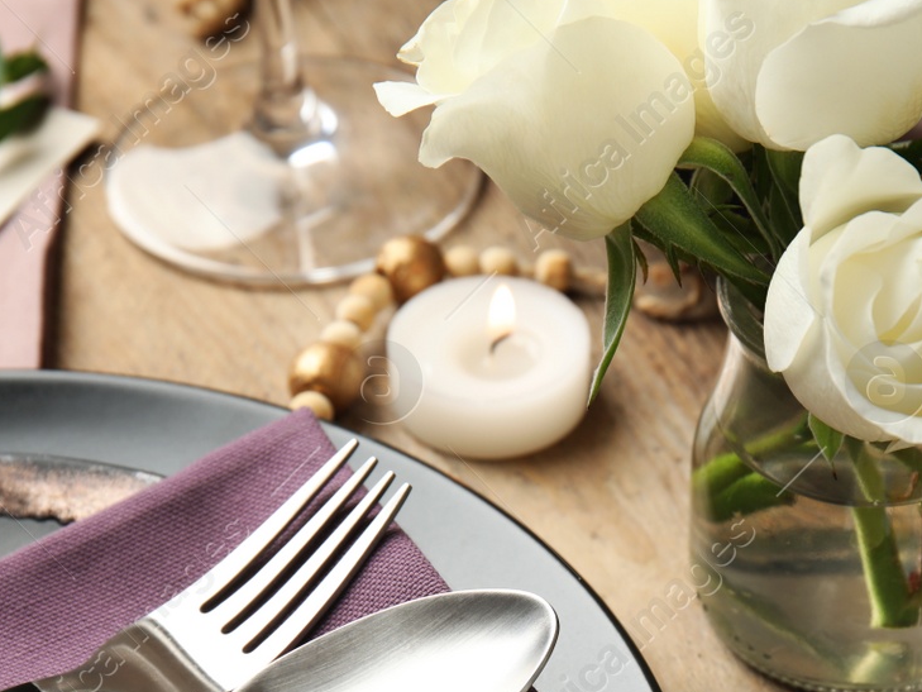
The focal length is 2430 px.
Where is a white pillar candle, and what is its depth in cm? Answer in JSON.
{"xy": [490, 366], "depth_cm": 54.6}
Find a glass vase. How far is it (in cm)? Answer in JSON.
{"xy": [850, 542], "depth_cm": 48.0}
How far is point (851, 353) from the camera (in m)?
0.403
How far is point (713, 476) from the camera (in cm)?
48.9
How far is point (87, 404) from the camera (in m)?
0.501
